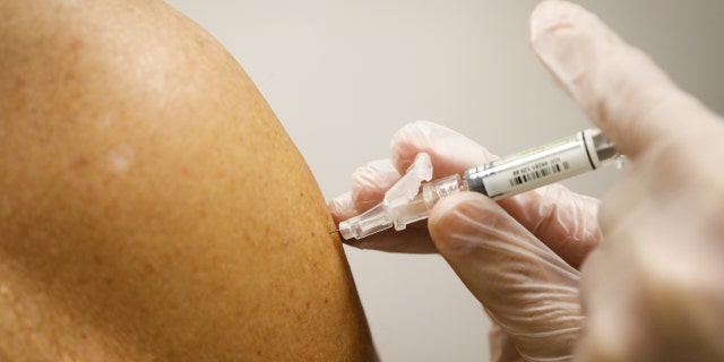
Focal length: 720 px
(1) How far should the jaws open to grab the syringe barrel?
Solution: 0.9 cm
(2) What's the vaccine syringe at pixel (x=482, y=181)'s width?
Solution: 0.9 cm
(3) How far back from the lens is the syringe barrel?
Solution: 16.6 cm
